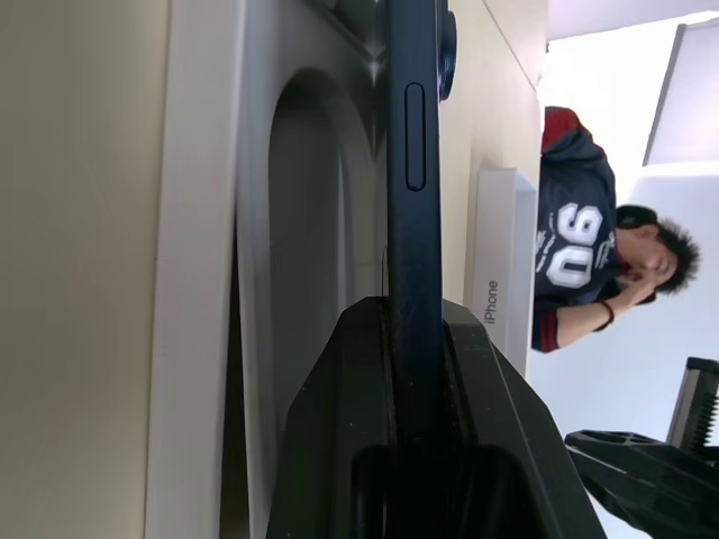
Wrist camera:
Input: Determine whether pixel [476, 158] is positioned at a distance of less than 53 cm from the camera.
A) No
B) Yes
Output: B
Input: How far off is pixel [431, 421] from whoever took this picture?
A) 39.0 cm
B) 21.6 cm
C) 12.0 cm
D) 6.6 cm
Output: D
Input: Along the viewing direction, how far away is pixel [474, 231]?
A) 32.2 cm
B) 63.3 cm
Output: A
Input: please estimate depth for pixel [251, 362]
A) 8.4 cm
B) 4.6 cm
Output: A
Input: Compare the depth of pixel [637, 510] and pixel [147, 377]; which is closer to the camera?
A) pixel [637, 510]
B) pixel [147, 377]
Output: B
